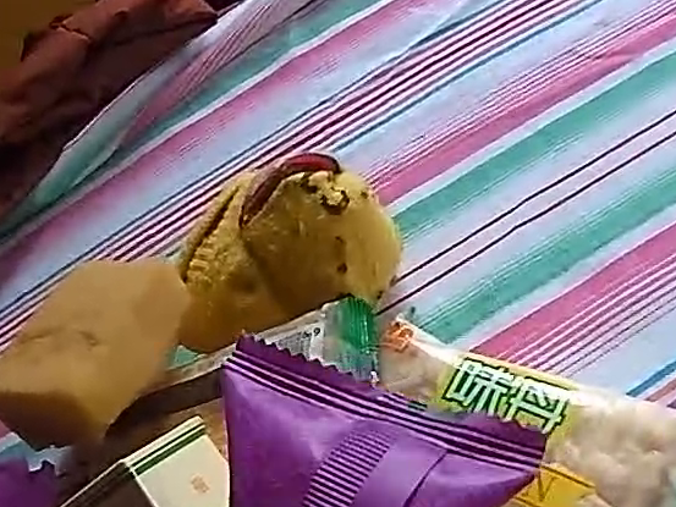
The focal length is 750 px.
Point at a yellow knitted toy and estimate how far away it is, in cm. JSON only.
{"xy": [298, 235], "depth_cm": 21.1}
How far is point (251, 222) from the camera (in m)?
0.22
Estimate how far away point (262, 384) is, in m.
0.13
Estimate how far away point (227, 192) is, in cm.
24.1
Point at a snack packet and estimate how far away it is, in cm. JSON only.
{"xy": [352, 488], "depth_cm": 10.8}
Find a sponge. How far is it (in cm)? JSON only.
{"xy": [102, 334], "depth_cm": 21.2}
